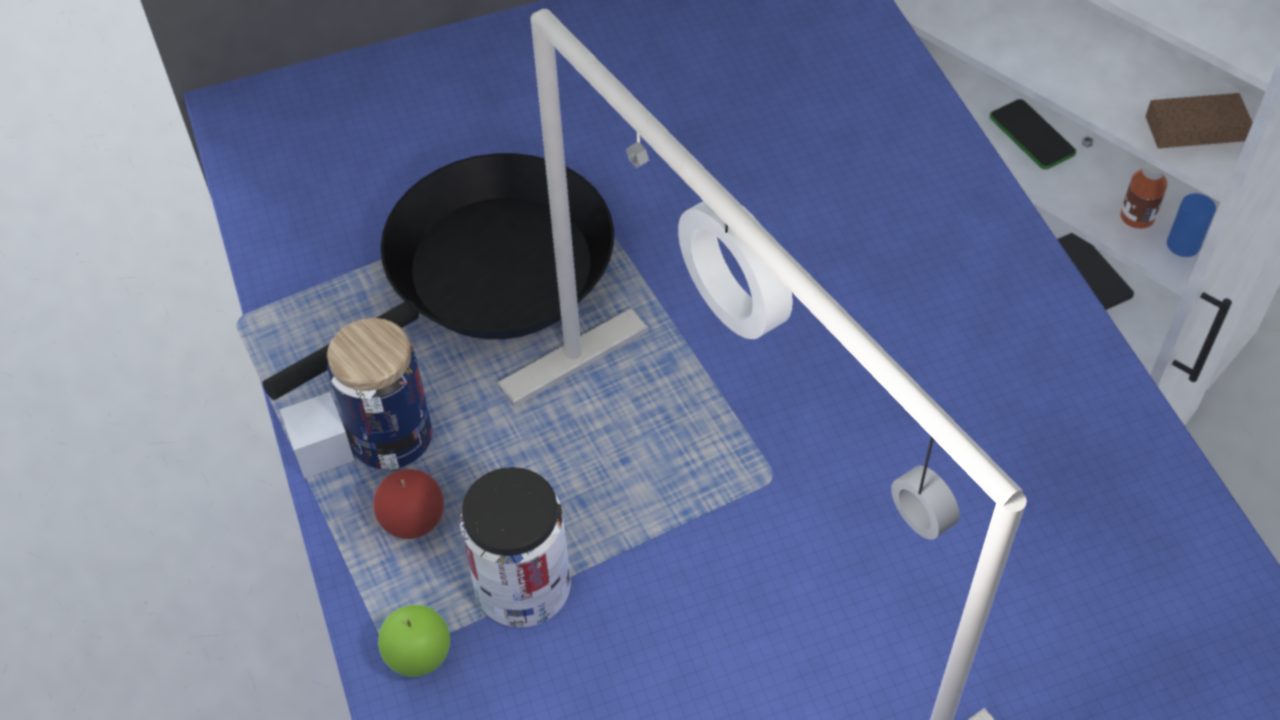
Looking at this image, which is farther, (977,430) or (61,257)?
(61,257)

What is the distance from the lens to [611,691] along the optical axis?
54.14 inches

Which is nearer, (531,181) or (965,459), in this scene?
(965,459)

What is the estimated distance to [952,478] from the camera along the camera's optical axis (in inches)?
58.84

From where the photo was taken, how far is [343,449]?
1.500 m

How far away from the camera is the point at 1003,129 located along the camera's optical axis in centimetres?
254.3

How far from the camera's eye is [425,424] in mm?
1497

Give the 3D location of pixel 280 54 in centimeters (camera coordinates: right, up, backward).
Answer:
(-41.5, 35.3, -182.9)

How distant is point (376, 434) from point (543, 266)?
0.292 metres

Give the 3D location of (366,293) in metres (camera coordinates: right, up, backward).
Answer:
(-0.283, 0.069, -1.642)

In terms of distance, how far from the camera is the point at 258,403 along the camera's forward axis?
8.339ft

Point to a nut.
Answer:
(637, 154)

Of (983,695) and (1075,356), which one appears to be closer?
(983,695)

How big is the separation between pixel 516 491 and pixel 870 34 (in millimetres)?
810

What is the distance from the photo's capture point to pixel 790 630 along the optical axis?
1406 millimetres

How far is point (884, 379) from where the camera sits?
101.1 cm

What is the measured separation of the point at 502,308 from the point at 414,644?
0.406m

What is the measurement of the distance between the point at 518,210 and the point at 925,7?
98.9cm

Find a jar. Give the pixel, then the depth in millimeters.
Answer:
(379, 393), 1411 millimeters
